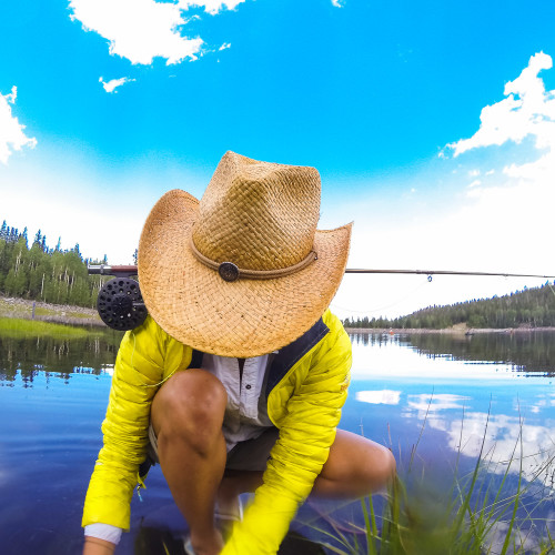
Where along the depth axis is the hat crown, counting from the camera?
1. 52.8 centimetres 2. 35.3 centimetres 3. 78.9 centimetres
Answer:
3. 78.9 centimetres
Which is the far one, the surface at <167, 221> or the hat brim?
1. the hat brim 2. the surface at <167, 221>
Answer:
2. the surface at <167, 221>
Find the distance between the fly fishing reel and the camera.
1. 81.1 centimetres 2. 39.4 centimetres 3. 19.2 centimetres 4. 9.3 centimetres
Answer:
1. 81.1 centimetres
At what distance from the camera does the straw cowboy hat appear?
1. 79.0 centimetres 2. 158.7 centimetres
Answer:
1. 79.0 centimetres
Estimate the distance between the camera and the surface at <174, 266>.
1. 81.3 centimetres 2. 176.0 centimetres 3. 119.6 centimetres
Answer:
1. 81.3 centimetres
